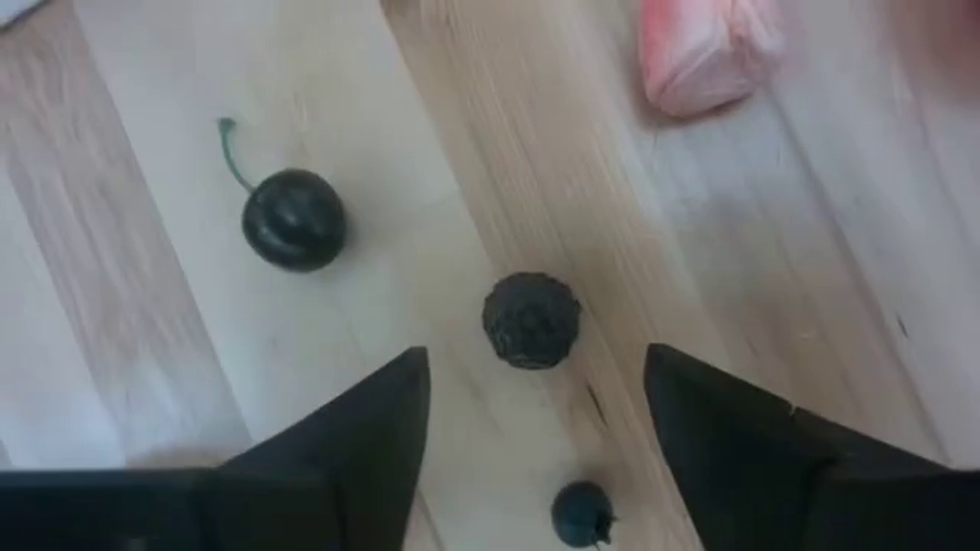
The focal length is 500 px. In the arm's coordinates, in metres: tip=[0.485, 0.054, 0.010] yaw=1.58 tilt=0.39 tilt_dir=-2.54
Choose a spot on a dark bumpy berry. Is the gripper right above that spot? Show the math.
Dark bumpy berry: pixel (532, 320)
Spot straight below the gripper: (540, 358)
Gap right in the image ≈ -0.002 m
Gap up in the image ≈ 0.009 m
Image right, in the arm's axes = (cos(yaw), sin(yaw)) = (cos(1.58), sin(1.58)) = (-0.009, 1.000)
Image up, in the arm's axes = (-sin(yaw), cos(yaw)) = (-1.000, -0.009)
Move = gap right × image right + gap up × image up = -0.002 × (-0.009, 1.000) + 0.009 × (-1.000, -0.009) = (-0.009, -0.002) m
New position = tip + move = (0.485, 0.054) + (-0.009, -0.002) = (0.476, 0.052) m
Length of the move = √((-0.009)² + (-0.002)²) = 0.009 m
Lined up (within 0.02 m)? 0.009 < 0.02, so yes
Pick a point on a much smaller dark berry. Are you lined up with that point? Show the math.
Much smaller dark berry: pixel (581, 513)
Spot straight below the gripper: (540, 358)
Gap right in the image ≈ 0.010 m
Gap up in the image ≈ -0.038 m
Image right, in the arm's axes = (cos(yaw), sin(yaw)) = (cos(1.58), sin(1.58)) = (-0.009, 1.000)
Image up, in the arm's axes = (-sin(yaw), cos(yaw)) = (-1.000, -0.009)
Move = gap right × image right + gap up × image up = 0.010 × (-0.009, 1.000) + (-0.038) × (-1.000, -0.009) = (0.038, 0.010) m
New position = tip + move = (0.485, 0.054) + (0.038, 0.010) = (0.523, 0.064) m
Length of the move = √(0.038² + 0.010²) = 0.039 m
Lined up (within 0.02 m)? 0.039 ≥ 0.02, so no
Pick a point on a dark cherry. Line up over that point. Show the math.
Dark cherry: pixel (293, 218)
Spot straight below the gripper: (540, 358)
Gap right in the image ≈ -0.059 m
Gap up in the image ≈ 0.033 m
Image right, in the arm's axes = (cos(yaw), sin(yaw)) = (cos(1.58), sin(1.58)) = (-0.009, 1.000)
Image up, in the arm's axes = (-sin(yaw), cos(yaw)) = (-1.000, -0.009)
Move = gap right × image right + gap up × image up = -0.059 × (-0.009, 1.000) + 0.033 × (-1.000, -0.009) = (-0.032, -0.059) m
New position = tip + move = (0.485, 0.054) + (-0.032, -0.059) = (0.453, -0.005) m
Length of the move = √((-0.032)² + (-0.059)²) = 0.067 m
Lined up to begin with (within 0.02 m)? 0.067 ≥ 0.02, so no
